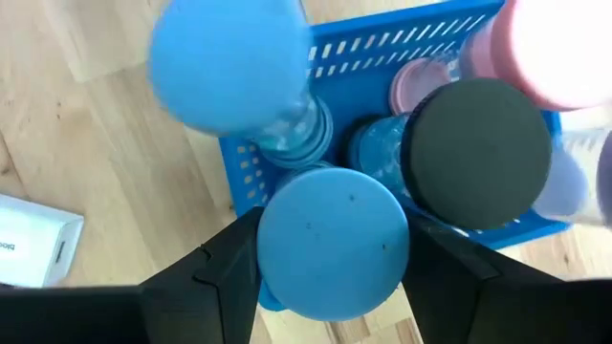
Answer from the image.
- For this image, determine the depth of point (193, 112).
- approx. 72mm
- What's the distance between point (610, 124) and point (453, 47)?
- approx. 140mm
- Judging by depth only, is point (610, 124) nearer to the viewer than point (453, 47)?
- nope
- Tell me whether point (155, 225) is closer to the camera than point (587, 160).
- nope
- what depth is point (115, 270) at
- approx. 171mm
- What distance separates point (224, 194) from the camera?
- approx. 177mm
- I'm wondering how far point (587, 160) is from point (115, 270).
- approx. 218mm
